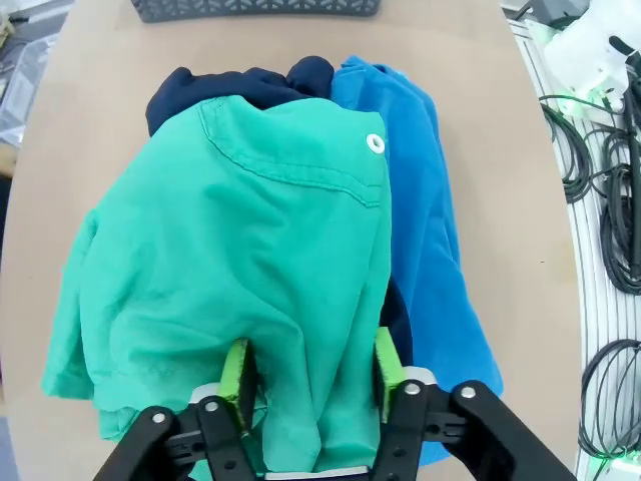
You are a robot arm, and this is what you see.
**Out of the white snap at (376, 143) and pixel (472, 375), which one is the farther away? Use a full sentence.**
Seen from the camera, of the white snap at (376, 143) and pixel (472, 375) the further one is pixel (472, 375).

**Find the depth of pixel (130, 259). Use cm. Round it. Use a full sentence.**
From where the picture was taken, pixel (130, 259) is about 13 cm away.

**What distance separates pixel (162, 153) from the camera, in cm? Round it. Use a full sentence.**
Pixel (162, 153) appears at a camera distance of 14 cm.

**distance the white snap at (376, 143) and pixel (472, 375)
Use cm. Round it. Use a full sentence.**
The 3D distance between the white snap at (376, 143) and pixel (472, 375) comes to 17 cm.

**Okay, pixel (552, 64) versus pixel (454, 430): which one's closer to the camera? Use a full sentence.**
Comparing pixel (552, 64) with pixel (454, 430), the nearer to the camera is pixel (454, 430).

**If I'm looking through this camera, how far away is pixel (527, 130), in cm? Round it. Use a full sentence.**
Pixel (527, 130) lies at roughly 34 cm from the camera.

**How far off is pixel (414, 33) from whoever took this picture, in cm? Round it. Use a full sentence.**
The estimated depth of pixel (414, 33) from the camera is 35 cm.

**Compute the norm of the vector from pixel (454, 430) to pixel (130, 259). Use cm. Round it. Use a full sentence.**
The 3D distance between pixel (454, 430) and pixel (130, 259) comes to 13 cm.

